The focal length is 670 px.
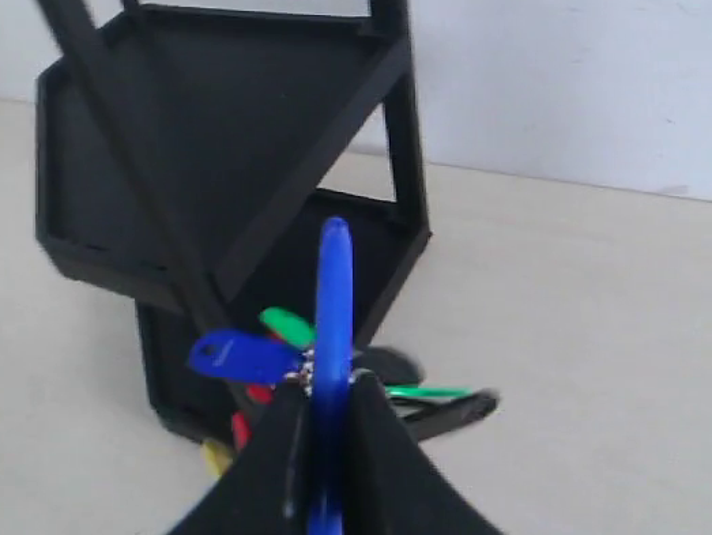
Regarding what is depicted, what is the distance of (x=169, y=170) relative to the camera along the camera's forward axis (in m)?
0.354

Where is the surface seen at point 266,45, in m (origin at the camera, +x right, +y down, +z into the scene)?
(-0.058, -0.144, 0.430)

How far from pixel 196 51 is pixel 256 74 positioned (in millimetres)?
66

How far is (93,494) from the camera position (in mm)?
434

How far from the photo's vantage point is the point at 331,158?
13.97 inches

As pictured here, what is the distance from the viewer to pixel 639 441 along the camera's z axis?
39.9 cm

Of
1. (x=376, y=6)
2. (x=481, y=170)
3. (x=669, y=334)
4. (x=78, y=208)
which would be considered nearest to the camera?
(x=78, y=208)

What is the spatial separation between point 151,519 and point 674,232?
413 millimetres

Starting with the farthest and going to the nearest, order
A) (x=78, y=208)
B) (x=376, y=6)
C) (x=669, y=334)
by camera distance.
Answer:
(x=669, y=334) → (x=376, y=6) → (x=78, y=208)

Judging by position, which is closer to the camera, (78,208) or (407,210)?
(78,208)

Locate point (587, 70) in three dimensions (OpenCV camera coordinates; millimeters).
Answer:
(159, -136, 469)

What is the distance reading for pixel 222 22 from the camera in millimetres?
464

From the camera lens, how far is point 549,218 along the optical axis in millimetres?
538

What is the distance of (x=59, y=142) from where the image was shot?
40.8 cm

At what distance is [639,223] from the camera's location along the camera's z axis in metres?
0.518

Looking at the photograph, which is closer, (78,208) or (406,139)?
(78,208)

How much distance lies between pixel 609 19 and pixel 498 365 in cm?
23.4

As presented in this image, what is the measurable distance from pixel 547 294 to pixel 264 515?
0.435m

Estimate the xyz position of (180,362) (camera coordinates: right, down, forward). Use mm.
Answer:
(-125, 68, 477)

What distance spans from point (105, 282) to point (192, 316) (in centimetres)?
5.4

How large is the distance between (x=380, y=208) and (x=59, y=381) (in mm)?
282

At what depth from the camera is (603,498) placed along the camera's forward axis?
0.380 metres
